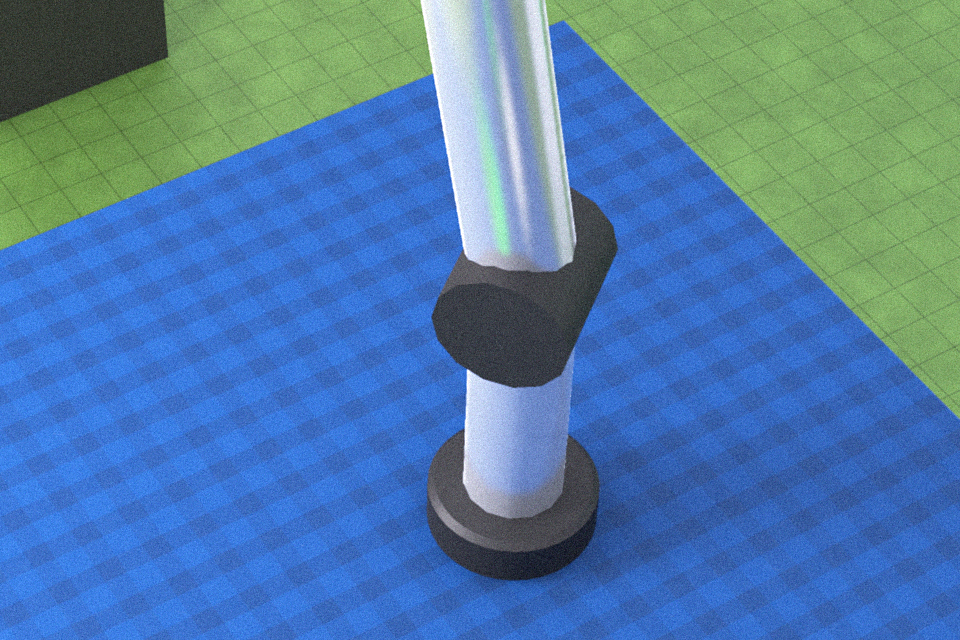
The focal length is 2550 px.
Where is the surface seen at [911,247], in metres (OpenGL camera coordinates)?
(0.501, 0.084, -2.964)

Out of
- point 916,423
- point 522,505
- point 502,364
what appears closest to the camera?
point 502,364

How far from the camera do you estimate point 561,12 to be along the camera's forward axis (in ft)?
10.588

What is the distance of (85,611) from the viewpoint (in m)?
1.446

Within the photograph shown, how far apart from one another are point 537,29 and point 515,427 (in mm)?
266

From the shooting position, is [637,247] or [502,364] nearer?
[502,364]

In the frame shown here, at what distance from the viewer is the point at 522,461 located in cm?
141.8

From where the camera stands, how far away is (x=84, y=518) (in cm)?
149.0

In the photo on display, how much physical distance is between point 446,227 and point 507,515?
27.1 cm

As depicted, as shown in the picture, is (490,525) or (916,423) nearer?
(490,525)

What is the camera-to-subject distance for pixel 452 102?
4.071 feet

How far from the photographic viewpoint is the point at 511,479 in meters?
1.429

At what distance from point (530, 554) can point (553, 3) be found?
1870mm

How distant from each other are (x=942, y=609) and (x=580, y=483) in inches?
8.64

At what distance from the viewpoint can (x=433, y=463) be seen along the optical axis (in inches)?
58.42

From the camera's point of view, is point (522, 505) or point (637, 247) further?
point (637, 247)

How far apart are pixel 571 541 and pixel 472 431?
9.3cm

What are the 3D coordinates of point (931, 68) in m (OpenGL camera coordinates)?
(0.561, 0.313, -3.176)

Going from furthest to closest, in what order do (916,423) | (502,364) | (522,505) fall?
(916,423)
(522,505)
(502,364)

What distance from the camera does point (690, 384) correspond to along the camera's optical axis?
157.4 cm

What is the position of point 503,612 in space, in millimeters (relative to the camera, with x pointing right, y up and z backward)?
(13, -166, -1454)

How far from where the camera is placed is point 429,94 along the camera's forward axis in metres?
1.746

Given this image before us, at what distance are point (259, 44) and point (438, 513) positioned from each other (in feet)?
5.858
